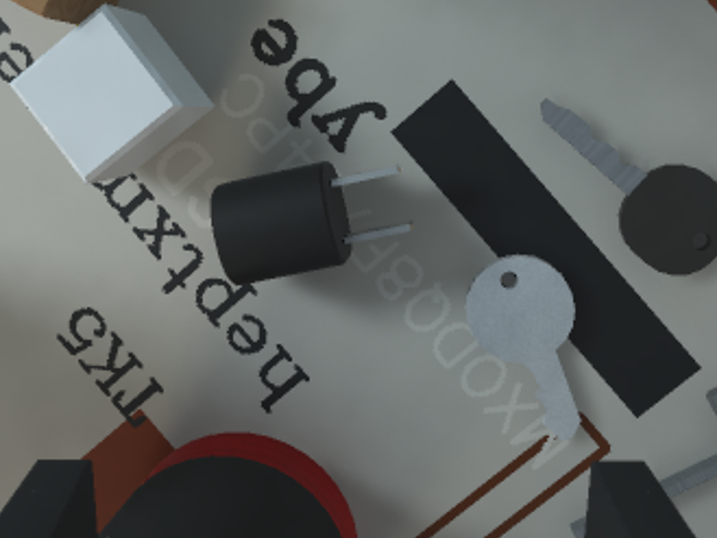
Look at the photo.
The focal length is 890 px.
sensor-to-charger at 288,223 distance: 0.183 meters
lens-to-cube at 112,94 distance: 0.183 meters
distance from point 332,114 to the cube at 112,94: 0.050 meters
